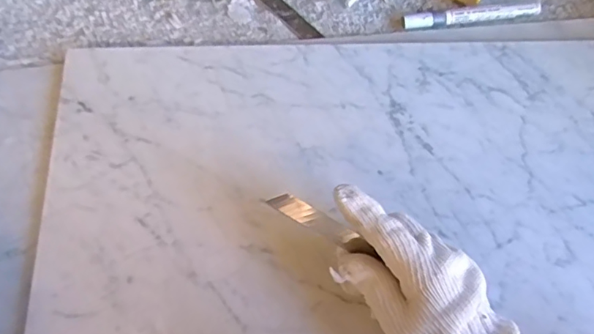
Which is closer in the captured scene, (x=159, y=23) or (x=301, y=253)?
(x=301, y=253)

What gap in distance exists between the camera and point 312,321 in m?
0.375

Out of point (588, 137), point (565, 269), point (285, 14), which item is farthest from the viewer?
point (285, 14)

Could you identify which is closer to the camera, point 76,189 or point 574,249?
point 574,249

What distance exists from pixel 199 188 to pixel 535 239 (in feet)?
0.917

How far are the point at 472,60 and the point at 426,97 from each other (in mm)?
63

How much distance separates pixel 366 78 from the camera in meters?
0.460

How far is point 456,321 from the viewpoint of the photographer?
0.309 meters

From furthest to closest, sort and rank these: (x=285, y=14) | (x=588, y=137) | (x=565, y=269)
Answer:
(x=285, y=14)
(x=588, y=137)
(x=565, y=269)

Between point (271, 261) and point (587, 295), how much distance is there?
0.253m

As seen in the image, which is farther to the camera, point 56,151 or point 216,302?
point 56,151

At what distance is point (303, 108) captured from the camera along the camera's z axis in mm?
452

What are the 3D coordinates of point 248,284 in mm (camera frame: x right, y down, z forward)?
(-35, 90, 388)

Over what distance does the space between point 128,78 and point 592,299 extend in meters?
0.436

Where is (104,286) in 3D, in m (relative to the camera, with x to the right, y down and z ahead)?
(-0.142, 0.091, 0.397)

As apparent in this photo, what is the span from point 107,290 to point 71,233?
5.6cm

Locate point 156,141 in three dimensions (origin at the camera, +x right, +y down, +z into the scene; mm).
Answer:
(-115, -20, 443)

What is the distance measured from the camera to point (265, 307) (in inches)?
14.98

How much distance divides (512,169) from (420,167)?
83 mm

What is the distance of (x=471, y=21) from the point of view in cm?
50.4

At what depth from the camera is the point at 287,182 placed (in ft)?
1.370

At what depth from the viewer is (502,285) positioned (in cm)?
37.7

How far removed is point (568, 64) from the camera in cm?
45.7
